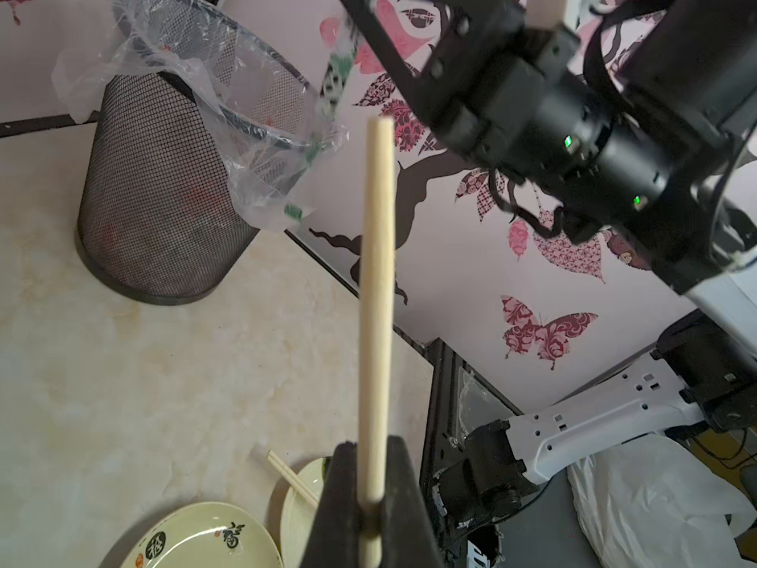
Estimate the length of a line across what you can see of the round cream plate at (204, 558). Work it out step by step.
Actual size ≈ 12.8 cm
Edges: (130, 553), (278, 553)
Size in pixels = 278 - 130 = 148 px
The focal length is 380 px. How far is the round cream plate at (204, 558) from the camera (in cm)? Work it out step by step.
Depth = focal length × actual size / size in pixels = 380 × 12.8 / 148 = 32.9 cm
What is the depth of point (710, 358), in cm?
37.7
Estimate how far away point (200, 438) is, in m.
0.404
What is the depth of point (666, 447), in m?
0.710
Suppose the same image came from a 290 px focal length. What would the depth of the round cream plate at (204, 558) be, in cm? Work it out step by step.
Depth = focal length × actual size / size in pixels = 290 × 12.8 / 148 = 25.1 cm
